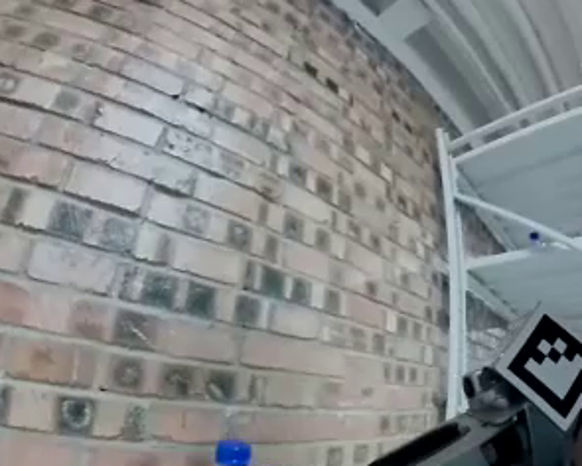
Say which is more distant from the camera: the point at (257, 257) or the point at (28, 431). The point at (257, 257)
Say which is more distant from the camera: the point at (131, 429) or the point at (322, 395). The point at (322, 395)
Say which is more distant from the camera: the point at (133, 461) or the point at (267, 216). The point at (267, 216)
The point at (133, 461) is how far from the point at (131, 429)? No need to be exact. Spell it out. Forty-four millimetres
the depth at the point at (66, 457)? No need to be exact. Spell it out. Two hundred thirty-six millimetres
